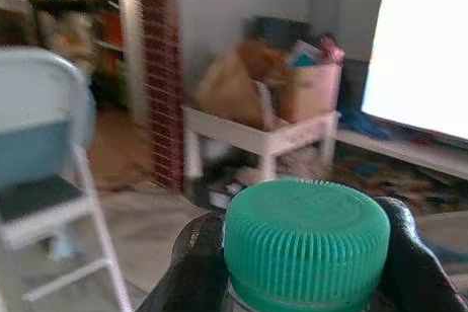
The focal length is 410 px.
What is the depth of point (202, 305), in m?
0.064
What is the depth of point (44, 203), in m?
0.935
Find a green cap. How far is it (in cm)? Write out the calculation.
Position in the image: (306, 243)
Endpoints: (225, 248), (385, 259)
Span in the image = √((385 - 225)² + (259 - 248)²) = 160 px
Real span ≈ 2.8 cm
Distance = focal length · real span / span in the image = 410 · 2.8 / 160 = 7.2 cm
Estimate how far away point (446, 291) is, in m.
0.064
